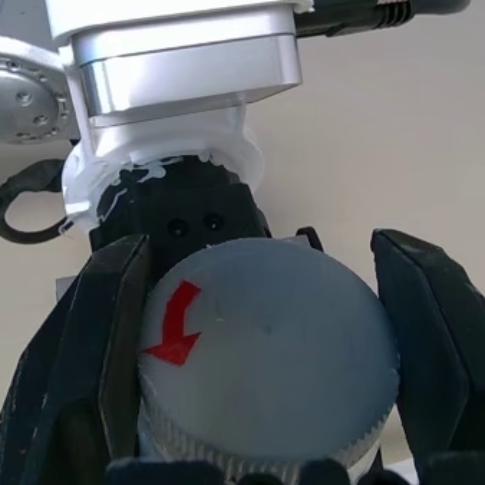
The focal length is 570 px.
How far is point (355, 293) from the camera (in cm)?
11.1
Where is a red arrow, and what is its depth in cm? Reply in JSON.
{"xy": [172, 322], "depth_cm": 10.3}
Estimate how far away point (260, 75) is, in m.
0.139
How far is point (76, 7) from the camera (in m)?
0.125
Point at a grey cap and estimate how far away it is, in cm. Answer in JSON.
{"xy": [269, 342], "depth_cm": 10.1}
